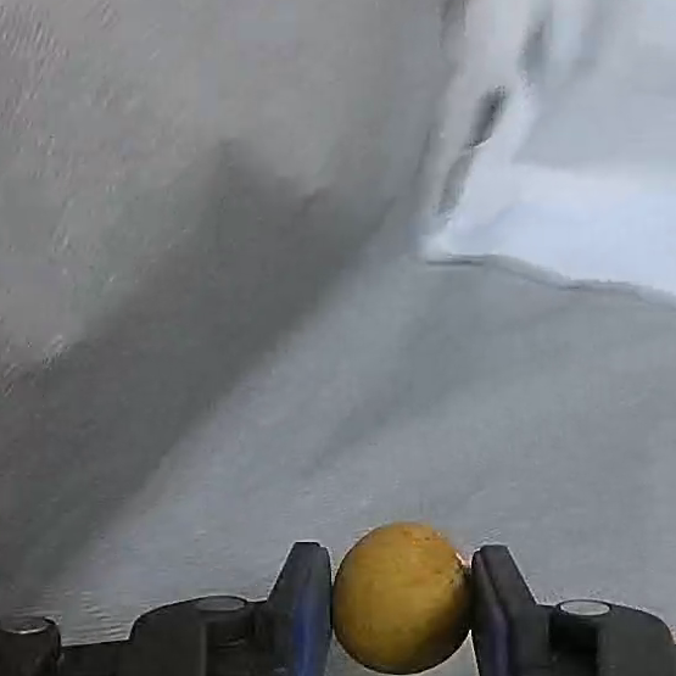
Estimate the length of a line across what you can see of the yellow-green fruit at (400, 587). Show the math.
Actual size: about 2.5 cm
Edges: (400, 523), (400, 674)
Apparent size = 674 - 523 = 151 px
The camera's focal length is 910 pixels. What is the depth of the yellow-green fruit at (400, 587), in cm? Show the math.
Distance = focal length * actual size / apparent size = 910 * 2.5 / 151 = 15.1 cm
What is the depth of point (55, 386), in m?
0.130
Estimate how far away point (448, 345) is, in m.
0.340
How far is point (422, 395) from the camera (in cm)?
31.2
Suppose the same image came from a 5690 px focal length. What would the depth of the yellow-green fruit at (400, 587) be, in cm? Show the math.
Distance = focal length * actual size / apparent size = 5690 * 2.5 / 151 = 94.2 cm
